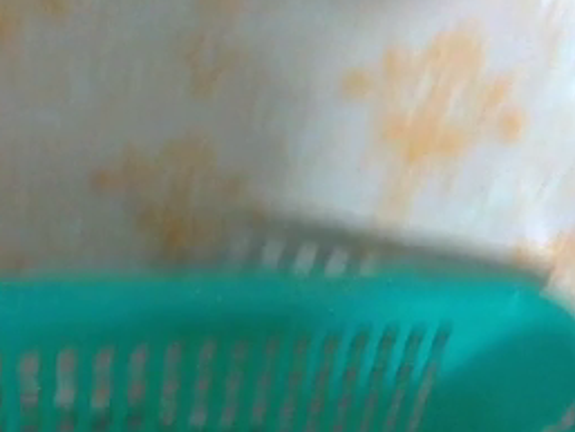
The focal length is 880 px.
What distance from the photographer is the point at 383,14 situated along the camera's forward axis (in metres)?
0.268

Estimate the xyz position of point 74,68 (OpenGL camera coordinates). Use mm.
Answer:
(-64, 45, -292)

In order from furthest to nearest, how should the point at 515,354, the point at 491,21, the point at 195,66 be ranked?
1. the point at 515,354
2. the point at 195,66
3. the point at 491,21

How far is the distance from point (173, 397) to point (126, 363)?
0.076ft

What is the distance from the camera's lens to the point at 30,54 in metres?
0.290

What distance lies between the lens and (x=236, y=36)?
27.8 centimetres

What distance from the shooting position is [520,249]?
0.323 metres

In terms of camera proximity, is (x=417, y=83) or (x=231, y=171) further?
(x=231, y=171)

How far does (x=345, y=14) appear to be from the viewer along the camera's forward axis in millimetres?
270

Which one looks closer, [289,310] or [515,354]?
[289,310]

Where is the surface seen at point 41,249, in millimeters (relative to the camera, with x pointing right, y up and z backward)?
(-90, -13, -344)

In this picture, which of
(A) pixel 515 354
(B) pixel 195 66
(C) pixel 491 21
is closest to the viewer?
(C) pixel 491 21

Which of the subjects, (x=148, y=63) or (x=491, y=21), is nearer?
(x=491, y=21)

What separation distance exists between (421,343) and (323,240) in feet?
0.179

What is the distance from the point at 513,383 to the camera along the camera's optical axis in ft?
1.019

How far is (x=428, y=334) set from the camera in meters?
0.303

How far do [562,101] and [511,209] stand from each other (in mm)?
47

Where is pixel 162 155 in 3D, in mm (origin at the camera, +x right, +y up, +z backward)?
(-41, 20, -311)

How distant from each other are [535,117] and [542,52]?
24mm

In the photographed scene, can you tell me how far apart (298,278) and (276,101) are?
2.25 inches

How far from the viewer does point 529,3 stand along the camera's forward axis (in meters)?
0.260

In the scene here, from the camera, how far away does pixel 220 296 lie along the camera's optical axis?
10.92 inches

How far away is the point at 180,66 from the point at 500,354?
5.79 inches
